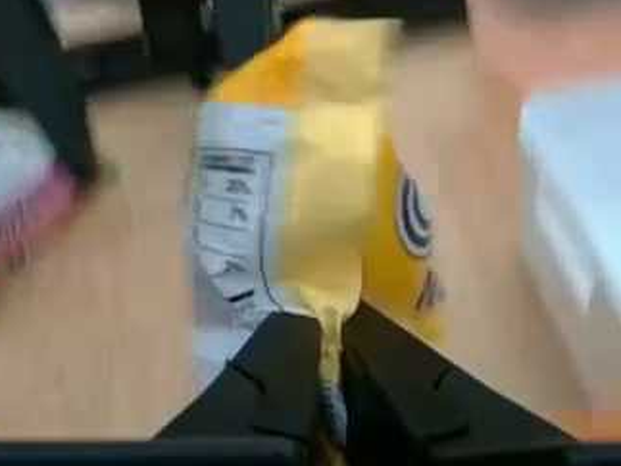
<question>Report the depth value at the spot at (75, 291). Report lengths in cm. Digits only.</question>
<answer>35.0</answer>
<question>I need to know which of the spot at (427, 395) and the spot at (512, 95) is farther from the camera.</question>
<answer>spot at (512, 95)</answer>
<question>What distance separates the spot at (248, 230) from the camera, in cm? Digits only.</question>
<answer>10.1</answer>
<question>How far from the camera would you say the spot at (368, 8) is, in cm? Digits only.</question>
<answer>48.3</answer>
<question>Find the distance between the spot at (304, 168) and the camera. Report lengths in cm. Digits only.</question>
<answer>10.0</answer>
